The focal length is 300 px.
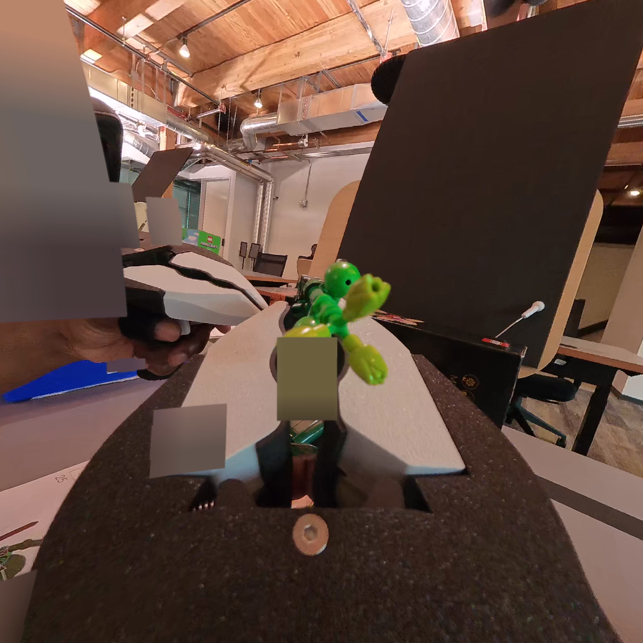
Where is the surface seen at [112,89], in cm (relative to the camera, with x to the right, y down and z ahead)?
(-271.3, -300.3, 385.9)

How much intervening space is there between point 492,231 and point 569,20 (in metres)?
0.27

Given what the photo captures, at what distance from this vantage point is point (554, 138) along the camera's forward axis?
35.3 cm

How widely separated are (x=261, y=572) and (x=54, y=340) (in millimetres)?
250

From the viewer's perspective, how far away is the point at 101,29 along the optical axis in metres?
3.03

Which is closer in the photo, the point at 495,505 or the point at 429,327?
the point at 495,505

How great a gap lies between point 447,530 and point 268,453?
38mm

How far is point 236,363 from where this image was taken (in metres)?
0.09

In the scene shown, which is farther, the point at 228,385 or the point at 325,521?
the point at 228,385

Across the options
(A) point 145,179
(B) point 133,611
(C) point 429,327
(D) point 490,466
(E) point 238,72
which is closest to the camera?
(B) point 133,611

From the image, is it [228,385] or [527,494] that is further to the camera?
[228,385]

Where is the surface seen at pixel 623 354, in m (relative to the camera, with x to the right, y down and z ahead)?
(1.465, 0.165, 1.501)

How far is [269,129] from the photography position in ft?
13.94

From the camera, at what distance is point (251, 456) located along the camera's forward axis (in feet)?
0.21

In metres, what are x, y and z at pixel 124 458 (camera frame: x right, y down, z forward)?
(-0.042, 0.030, 0.062)

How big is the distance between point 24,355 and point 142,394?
0.823 ft

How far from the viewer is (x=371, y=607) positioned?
1.63 inches

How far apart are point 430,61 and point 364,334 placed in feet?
1.84

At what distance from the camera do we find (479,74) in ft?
1.38

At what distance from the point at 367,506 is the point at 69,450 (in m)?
0.38

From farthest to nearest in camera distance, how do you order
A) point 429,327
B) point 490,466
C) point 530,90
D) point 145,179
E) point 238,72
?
point 238,72 > point 145,179 > point 530,90 > point 429,327 > point 490,466

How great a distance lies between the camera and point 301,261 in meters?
2.29

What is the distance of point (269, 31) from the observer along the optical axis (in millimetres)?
3500
